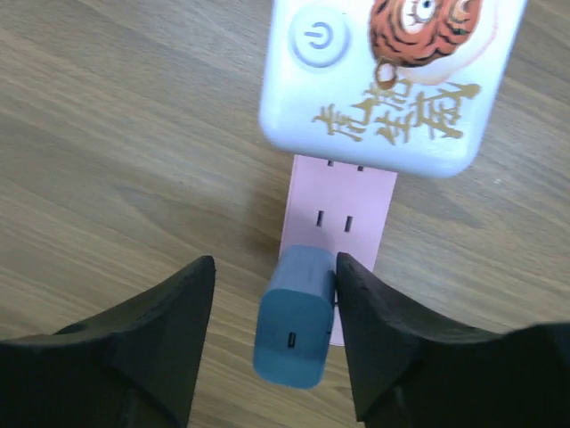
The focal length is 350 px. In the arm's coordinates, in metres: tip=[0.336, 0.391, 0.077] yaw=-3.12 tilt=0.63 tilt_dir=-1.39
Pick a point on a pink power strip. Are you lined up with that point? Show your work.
Pink power strip: pixel (343, 209)
Where the gripper would land if it went straight down: (274, 262)
Offset right in the image ≈ 0.028 m
Offset up in the image ≈ 0.019 m
Image right, in the arm's axes = (cos(yaw), sin(yaw)) = (cos(-3.12), sin(-3.12)) = (-1.000, -0.022)
Image up, in the arm's axes = (-sin(yaw), cos(yaw)) = (0.022, -1.000)
Move = offset right × image right + offset up × image up = 0.028 × (-1.000, -0.022) + 0.019 × (0.022, -1.000) = (-0.028, -0.020) m
New position = tip + move = (0.336, 0.391) + (-0.028, -0.020) = (0.308, 0.371) m
Length of the move = √((-0.028)² + (-0.020)²) = 0.034 m
Lined up (within 0.02 m)? 0.034 ≥ 0.02, so no
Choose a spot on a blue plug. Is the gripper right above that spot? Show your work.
Blue plug: pixel (294, 325)
Where the gripper would land if it went straight down: (274, 262)
Offset right in the image ≈ 0.011 m
Offset up in the image ≈ -0.013 m
Image right, in the arm's axes = (cos(yaw), sin(yaw)) = (cos(-3.12), sin(-3.12)) = (-1.000, -0.022)
Image up, in the arm's axes = (-sin(yaw), cos(yaw)) = (0.022, -1.000)
Move = offset right × image right + offset up × image up = 0.011 × (-1.000, -0.022) + (-0.013) × (0.022, -1.000) = (-0.011, 0.013) m
New position = tip + move = (0.336, 0.391) + (-0.011, 0.013) = (0.325, 0.404) m
Length of the move = √((-0.011)² + 0.013²) = 0.017 m
Lined up (within 0.02 m)? 0.017 < 0.02, so yes
